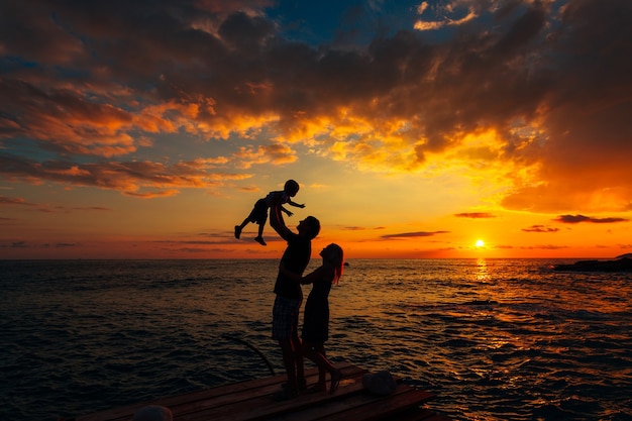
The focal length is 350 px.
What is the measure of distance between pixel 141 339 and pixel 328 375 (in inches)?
624

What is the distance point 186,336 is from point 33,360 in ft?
22.2

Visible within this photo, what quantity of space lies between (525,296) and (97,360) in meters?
42.2

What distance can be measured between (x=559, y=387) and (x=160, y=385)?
43.2 feet

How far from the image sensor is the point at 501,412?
9164 millimetres

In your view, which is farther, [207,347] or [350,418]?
[207,347]

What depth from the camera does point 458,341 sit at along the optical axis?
17.3 metres

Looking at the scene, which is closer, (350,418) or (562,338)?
(350,418)

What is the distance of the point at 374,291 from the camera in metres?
46.6

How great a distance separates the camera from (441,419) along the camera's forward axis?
19.0 ft

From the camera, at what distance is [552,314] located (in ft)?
84.4

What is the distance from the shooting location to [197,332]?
2084cm

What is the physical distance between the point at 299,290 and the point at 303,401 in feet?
5.69

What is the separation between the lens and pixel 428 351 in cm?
1541

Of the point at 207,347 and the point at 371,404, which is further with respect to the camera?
the point at 207,347

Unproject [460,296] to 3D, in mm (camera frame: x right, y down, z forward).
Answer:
(17038, 10092, 40719)

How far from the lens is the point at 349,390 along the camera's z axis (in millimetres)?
6070

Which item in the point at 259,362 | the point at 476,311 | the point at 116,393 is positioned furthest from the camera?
the point at 476,311

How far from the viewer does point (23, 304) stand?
1401 inches

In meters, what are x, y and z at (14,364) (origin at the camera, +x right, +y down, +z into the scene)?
(-12.80, 6.56, 14.71)

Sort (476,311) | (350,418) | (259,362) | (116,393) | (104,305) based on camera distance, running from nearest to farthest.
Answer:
(350,418)
(116,393)
(259,362)
(476,311)
(104,305)

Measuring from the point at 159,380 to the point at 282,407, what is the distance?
30.8 ft

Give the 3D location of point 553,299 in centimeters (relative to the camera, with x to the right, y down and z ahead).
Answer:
(2464, 921, 3588)
